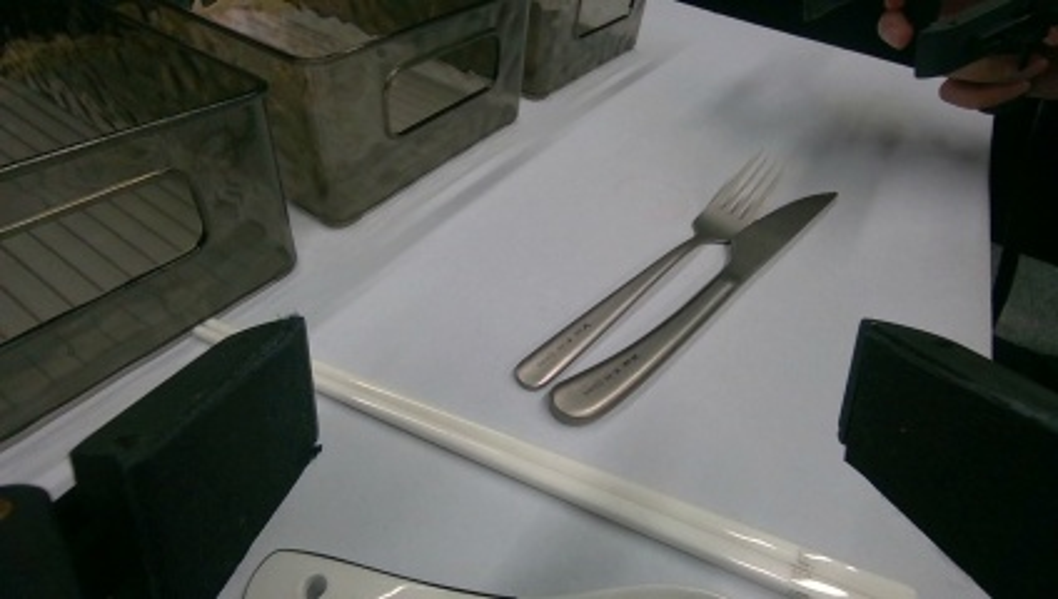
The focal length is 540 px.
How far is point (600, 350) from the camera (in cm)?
21.3
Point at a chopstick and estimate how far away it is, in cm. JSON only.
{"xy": [772, 562], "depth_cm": 16.3}
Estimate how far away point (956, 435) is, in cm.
6.6
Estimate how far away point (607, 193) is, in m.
0.292
